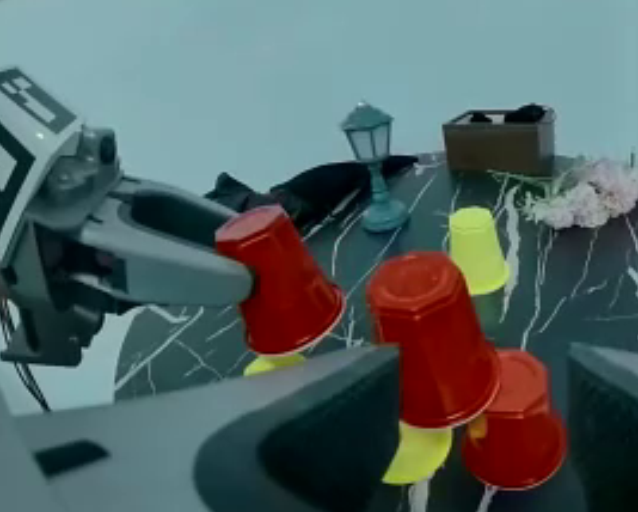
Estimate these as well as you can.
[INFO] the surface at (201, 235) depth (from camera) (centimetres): 28.6
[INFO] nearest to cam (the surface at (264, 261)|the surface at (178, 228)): surface at (264, 261)
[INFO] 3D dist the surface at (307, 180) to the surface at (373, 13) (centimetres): 40.9
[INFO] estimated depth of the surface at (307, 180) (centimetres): 67.6
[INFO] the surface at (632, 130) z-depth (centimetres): 76.9
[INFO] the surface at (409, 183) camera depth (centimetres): 68.5
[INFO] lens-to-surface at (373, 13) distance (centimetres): 69.3
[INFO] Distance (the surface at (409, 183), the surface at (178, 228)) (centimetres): 50.4
